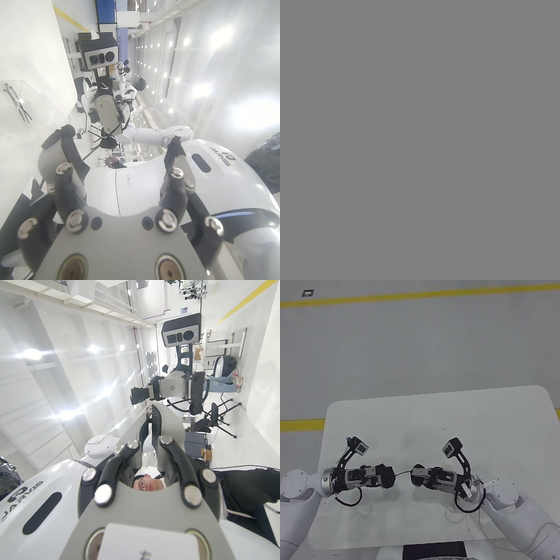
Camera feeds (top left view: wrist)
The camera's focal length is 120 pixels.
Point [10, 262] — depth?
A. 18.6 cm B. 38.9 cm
B
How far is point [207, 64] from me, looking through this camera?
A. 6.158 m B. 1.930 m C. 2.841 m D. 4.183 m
D
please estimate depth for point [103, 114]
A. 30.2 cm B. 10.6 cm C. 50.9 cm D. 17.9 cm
D
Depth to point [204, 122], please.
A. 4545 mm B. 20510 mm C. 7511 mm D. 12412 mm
A
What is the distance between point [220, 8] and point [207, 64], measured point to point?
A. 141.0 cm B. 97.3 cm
A
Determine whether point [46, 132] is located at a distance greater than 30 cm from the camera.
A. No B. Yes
B
